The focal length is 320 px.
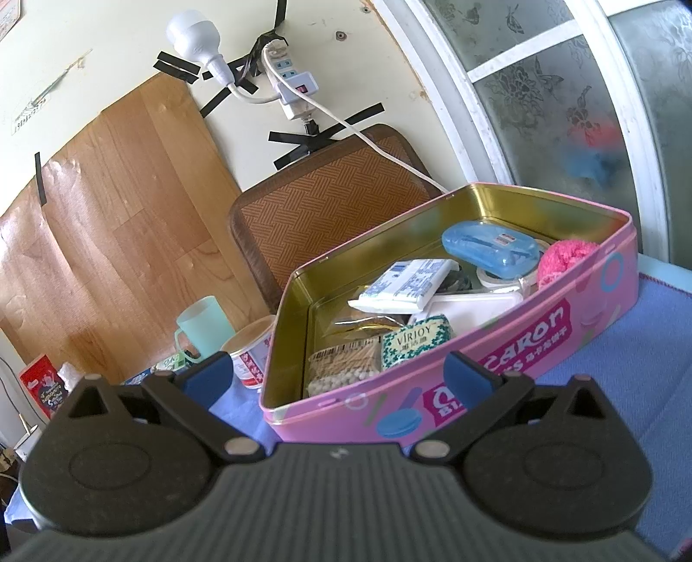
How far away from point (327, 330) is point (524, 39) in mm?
490

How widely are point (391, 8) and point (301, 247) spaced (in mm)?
519

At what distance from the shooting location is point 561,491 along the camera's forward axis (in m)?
0.036

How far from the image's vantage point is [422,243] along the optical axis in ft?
1.498

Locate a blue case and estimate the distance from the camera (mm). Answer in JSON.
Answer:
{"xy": [489, 253], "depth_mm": 295}

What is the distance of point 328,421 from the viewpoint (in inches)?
6.96

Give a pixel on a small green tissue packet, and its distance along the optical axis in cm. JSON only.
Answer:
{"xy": [418, 342], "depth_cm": 23.1}

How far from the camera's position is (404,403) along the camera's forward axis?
0.570 feet

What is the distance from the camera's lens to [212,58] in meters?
0.405

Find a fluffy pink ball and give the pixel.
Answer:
(567, 260)

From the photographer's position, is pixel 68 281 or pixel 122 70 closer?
pixel 122 70

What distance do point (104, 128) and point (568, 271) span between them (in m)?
0.733

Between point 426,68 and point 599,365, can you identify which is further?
point 426,68

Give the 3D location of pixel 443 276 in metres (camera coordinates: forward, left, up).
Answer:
(0.310, -0.107, 0.000)

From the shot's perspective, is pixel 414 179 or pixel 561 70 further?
pixel 414 179

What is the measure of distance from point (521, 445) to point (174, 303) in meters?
0.633

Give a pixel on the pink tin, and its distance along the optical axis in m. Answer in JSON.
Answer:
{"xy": [519, 342], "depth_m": 0.167}

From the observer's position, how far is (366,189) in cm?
55.2

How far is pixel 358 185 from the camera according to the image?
0.548 metres

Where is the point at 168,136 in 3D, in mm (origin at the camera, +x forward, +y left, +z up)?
(496, 308, 257)

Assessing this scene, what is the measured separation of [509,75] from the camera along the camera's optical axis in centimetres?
38.7
